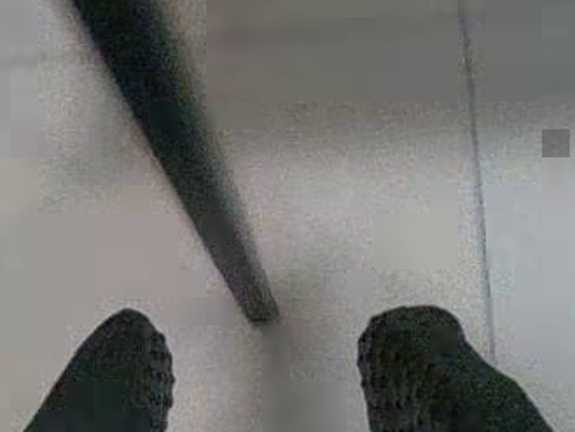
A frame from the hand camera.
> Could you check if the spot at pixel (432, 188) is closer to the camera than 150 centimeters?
Yep.
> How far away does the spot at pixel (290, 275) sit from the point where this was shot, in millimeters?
617 millimeters.
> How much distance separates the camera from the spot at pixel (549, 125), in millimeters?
666 millimeters.
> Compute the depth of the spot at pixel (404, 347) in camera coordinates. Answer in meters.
0.089 meters.
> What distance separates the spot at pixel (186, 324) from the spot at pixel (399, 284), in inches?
7.3 inches.
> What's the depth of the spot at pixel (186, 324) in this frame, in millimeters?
606 millimeters.
